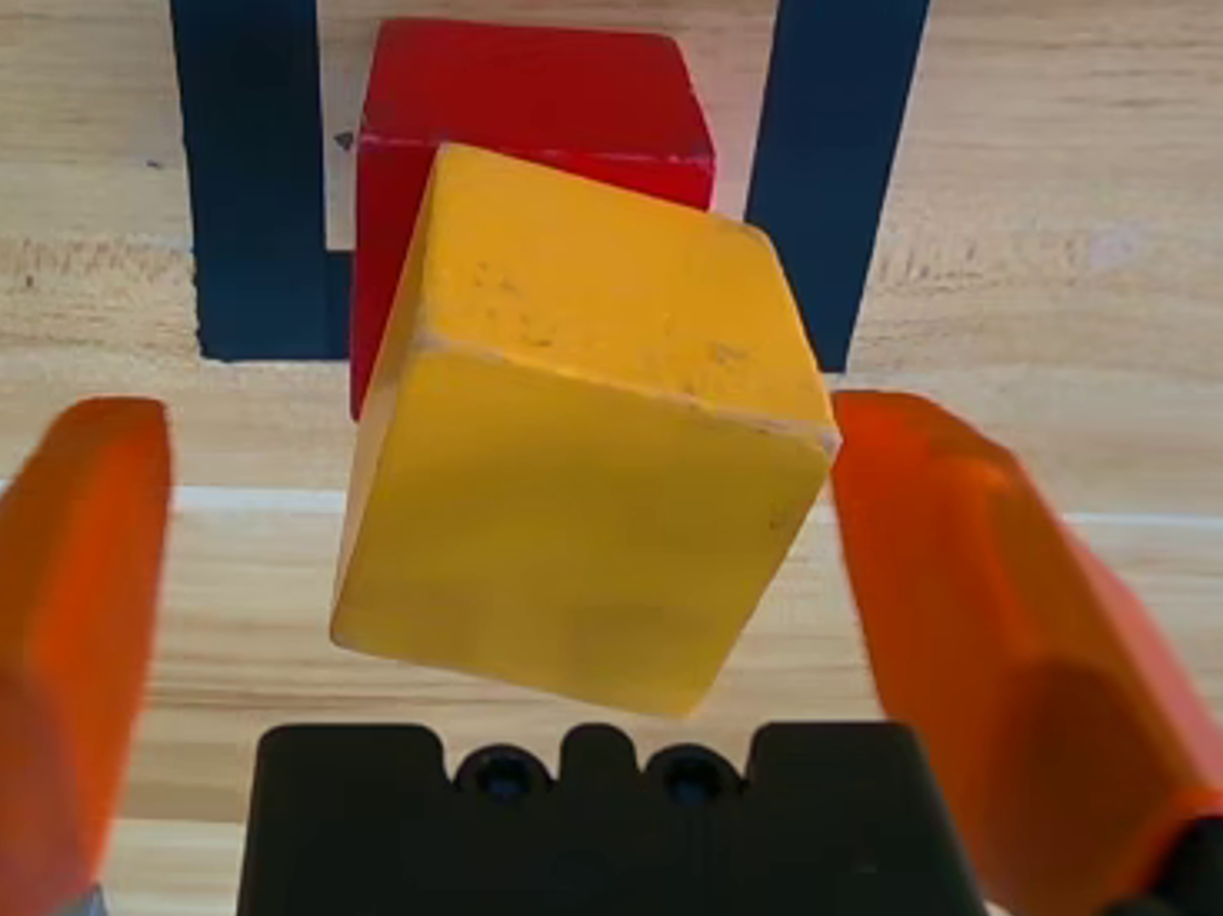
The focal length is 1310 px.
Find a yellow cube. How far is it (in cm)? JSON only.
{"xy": [594, 454], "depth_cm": 11.6}
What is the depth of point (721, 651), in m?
0.129
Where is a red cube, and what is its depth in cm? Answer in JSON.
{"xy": [594, 104], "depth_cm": 15.5}
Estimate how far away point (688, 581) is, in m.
0.124
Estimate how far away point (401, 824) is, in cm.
7.6
